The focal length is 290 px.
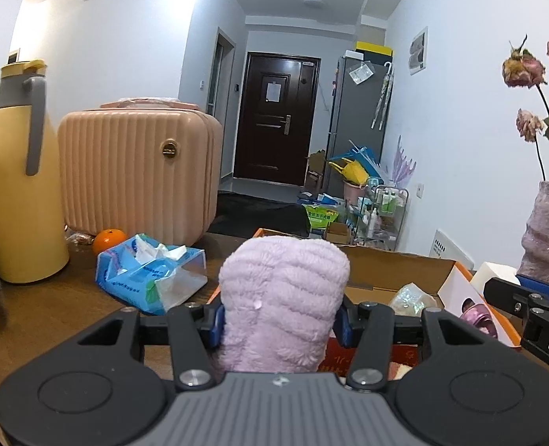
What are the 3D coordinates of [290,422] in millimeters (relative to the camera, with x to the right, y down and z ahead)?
(3, 38, 47)

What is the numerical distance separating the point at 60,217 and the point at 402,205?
1979 mm

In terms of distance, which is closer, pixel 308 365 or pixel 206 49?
pixel 308 365

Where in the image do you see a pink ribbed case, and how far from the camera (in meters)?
(138, 169), 0.430 meters

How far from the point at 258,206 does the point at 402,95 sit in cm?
182.5

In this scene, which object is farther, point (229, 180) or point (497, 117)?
point (229, 180)

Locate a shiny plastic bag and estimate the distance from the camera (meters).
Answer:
(414, 299), 0.329 meters

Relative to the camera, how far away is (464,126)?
3.866 ft

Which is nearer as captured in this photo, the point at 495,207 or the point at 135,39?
the point at 495,207

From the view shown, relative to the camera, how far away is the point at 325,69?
414.8 centimetres

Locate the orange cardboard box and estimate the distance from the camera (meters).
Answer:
(398, 262), 0.436 meters

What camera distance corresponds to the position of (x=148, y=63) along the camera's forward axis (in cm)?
236.0

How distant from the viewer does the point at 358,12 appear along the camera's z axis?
3.109 m

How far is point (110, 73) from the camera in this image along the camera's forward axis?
2.413 m

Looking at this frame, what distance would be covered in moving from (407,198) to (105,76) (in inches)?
120.88

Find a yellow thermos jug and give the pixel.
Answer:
[20, 177]

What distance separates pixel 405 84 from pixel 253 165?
306.7 cm

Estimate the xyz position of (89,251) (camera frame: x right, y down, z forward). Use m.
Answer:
(-0.327, 0.051, 0.445)

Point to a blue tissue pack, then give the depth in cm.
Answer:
(146, 276), 33.8 cm

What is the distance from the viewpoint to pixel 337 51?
401.0cm

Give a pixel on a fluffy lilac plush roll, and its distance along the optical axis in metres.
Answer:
(284, 303), 0.106 metres

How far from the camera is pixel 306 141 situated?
4.592 meters

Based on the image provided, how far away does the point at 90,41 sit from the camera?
2.311 m
